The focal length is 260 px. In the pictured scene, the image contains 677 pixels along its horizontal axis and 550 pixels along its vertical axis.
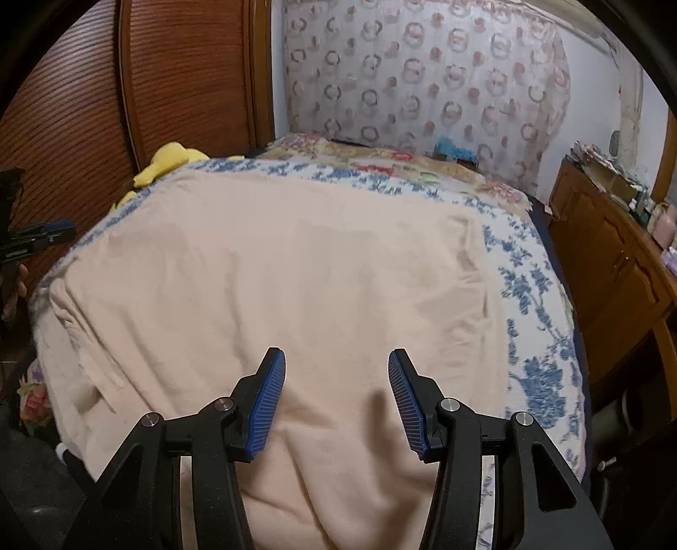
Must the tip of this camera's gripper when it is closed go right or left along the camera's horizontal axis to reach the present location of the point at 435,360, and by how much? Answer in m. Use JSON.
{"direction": "right", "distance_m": 0.063}

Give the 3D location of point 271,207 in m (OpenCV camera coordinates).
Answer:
(-0.077, -0.093, 0.288)

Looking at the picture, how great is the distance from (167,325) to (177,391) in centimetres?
5.9

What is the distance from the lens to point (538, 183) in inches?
55.45

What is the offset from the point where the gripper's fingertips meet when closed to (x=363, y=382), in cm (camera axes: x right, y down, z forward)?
(1.5, 2.0, 2.0)

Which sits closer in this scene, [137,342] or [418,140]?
[137,342]

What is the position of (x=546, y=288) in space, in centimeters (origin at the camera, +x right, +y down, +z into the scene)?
(21.7, 0.1, 20.8)

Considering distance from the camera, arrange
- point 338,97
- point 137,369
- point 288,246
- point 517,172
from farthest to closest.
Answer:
point 338,97 > point 517,172 > point 288,246 > point 137,369

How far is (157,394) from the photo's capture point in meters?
0.130

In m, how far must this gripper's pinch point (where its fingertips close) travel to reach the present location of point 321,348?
0.039

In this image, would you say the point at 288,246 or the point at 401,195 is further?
the point at 401,195

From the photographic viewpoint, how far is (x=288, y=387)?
14.5cm

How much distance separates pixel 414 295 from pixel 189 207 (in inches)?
11.81

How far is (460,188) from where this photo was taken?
1004 mm

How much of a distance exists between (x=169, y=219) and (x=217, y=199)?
0.231ft

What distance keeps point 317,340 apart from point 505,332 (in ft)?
0.473

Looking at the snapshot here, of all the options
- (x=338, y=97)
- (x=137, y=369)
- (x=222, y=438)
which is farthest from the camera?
(x=338, y=97)

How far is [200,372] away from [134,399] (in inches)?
2.25

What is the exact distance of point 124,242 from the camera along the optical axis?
0.817ft

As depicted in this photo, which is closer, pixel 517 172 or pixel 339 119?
pixel 517 172

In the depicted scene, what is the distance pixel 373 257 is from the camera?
227mm

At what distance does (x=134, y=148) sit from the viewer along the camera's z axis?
63.7 cm

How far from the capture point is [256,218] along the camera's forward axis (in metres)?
0.274

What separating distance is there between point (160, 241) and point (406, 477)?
1.043 feet

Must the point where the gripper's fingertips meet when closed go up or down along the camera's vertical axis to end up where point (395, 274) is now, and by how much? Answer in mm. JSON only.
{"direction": "up", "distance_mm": 47}

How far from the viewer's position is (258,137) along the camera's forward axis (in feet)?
4.094

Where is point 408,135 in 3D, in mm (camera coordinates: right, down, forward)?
(537, -1141, 1676)
